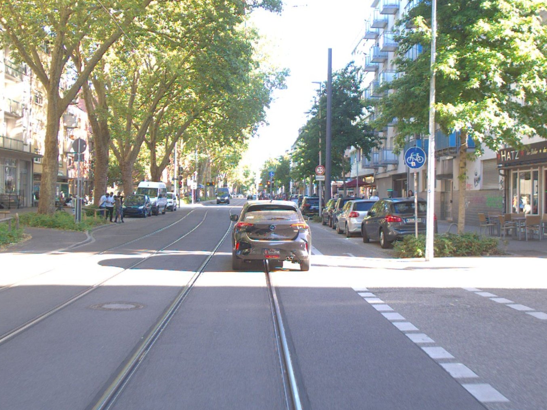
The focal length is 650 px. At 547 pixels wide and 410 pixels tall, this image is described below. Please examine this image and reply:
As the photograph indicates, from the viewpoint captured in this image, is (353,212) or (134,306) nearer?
(134,306)

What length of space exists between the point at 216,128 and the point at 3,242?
184 feet

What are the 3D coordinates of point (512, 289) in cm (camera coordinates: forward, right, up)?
(1101, 405, -136)

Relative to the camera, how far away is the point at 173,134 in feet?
253

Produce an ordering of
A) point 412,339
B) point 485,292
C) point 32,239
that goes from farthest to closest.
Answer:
point 32,239
point 485,292
point 412,339

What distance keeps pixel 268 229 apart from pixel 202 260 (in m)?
3.37

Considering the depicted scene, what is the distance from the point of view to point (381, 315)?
862 centimetres

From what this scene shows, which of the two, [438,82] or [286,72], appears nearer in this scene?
[438,82]

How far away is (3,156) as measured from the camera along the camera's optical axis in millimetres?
54021

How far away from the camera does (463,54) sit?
16.9 metres

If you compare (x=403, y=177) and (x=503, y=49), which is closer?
(x=503, y=49)

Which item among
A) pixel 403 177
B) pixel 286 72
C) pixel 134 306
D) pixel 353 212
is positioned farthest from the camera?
pixel 286 72

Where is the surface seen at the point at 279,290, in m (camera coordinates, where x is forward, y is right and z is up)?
(10.76, 0.10, -1.35)

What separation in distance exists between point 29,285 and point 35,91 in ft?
183

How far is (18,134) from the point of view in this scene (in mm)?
57877

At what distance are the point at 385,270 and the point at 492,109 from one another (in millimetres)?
5113

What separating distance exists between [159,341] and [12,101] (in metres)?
56.0

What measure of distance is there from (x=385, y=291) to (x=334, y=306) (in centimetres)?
180

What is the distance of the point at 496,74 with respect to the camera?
16339 mm

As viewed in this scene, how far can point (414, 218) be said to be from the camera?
67.8 feet

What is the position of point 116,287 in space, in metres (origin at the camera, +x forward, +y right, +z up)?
(11.09, -2.68, -1.34)

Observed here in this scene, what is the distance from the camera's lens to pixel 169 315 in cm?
865

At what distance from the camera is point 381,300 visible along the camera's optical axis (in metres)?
9.83
